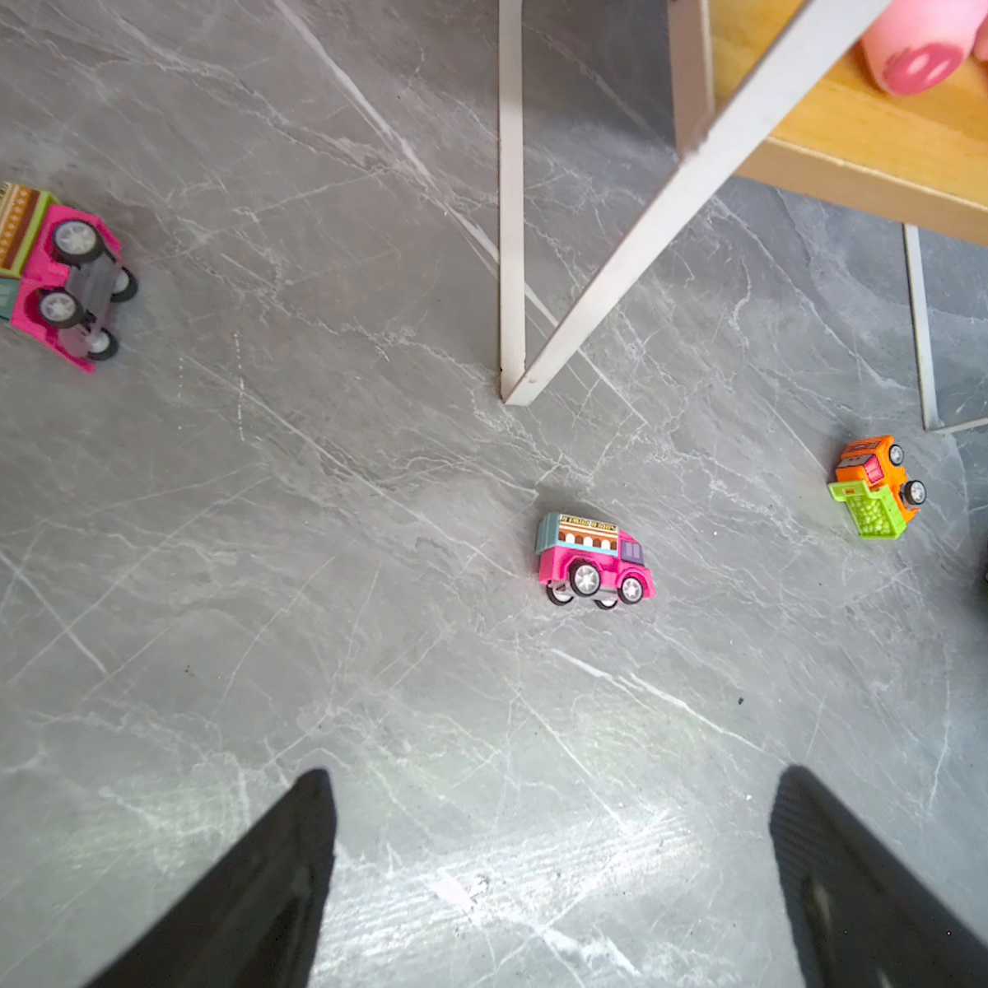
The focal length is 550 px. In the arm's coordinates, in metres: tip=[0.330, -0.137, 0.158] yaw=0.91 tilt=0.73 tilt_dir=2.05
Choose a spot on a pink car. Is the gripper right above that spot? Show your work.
Pink car: at (592, 561)
Spot straight below the gripper: (426, 682)
Error right in the picture ≈ 0.062 m
Error up in the picture ≈ 0.046 m
Picture right, in the arm's axes = (cos(yaw), sin(yaw)) = (cos(0.91), sin(0.91)) = (0.614, 0.790)
Picture up, in the arm's axes = (-sin(yaw), cos(yaw)) = (-0.790, 0.614)
Move = error right × picture right + error up × picture up = 0.062 × (0.614, 0.790) + 0.046 × (-0.790, 0.614) = (0.002, 0.077) m
New position = tip + move = (0.330, -0.137) + (0.002, 0.077) = (0.332, -0.060) m
Distance to move = √(0.002² + 0.077²) = 0.077 m
Lined up (within 0.02 m)? 0.077 ≥ 0.02, so no
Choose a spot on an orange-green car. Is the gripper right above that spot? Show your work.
Orange-green car: at (883, 496)
Spot straight below the gripper: (426, 682)
Error right in the picture ≈ 0.237 m
Error up in the picture ≈ 0.082 m
Picture right, in the arm's axes = (cos(yaw), sin(yaw)) = (cos(0.91), sin(0.91)) = (0.614, 0.790)
Picture up, in the arm's axes = (-sin(yaw), cos(yaw)) = (-0.790, 0.614)
Move = error right × picture right + error up × picture up = 0.237 × (0.614, 0.790) + 0.082 × (-0.790, 0.614) = (0.081, 0.238) m
New position = tip + move = (0.330, -0.137) + (0.081, 0.238) = (0.411, 0.101) m
Distance to move = √(0.081² + 0.238²) = 0.251 m
Lined up (within 0.02 m)? 0.251 ≥ 0.02, so no
